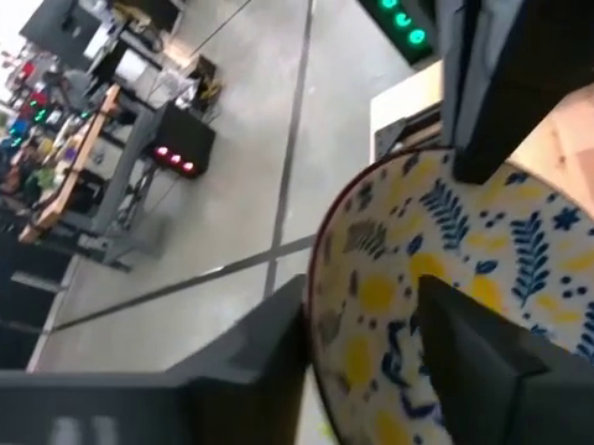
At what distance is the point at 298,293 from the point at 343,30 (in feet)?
8.689

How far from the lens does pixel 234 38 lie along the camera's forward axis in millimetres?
3491

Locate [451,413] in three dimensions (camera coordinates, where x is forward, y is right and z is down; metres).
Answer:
(0.081, 0.033, 0.040)

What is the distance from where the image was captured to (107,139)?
2.961 m

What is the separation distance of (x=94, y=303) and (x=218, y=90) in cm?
199.9

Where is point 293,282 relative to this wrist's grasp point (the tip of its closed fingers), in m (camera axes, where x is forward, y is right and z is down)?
(-0.009, -0.021, -0.005)

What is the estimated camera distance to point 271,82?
110.48 inches

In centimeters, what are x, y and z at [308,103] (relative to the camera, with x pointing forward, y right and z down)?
(237.0, 7.5, -70.4)

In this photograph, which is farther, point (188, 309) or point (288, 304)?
point (188, 309)

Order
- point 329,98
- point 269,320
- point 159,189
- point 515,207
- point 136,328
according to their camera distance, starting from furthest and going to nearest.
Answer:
point 159,189 → point 136,328 → point 329,98 → point 515,207 → point 269,320

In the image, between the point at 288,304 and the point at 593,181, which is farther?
the point at 593,181

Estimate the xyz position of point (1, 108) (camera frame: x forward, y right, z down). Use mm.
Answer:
(3211, -2201, -858)

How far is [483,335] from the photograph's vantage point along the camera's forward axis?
0.226ft

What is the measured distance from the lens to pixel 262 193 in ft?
7.640

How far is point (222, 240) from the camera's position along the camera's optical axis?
2442mm

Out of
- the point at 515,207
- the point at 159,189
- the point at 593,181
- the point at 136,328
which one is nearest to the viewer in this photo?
the point at 515,207

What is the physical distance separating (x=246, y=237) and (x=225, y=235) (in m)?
0.223

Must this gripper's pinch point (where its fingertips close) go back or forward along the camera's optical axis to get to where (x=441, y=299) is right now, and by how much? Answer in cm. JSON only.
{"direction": "back", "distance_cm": 2.1}

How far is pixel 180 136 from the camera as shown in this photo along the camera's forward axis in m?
2.953

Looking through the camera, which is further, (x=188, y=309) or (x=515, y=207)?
(x=188, y=309)

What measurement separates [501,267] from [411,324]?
42 mm

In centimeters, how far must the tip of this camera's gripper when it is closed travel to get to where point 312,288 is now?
2.6

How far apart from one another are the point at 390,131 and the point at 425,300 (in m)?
0.520

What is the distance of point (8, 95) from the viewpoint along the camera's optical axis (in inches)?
127.27

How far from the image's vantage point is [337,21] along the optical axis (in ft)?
8.340

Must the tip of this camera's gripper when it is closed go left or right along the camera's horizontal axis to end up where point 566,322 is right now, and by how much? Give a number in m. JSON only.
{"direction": "right", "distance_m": 0.067}

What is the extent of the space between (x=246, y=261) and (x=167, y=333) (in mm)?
719
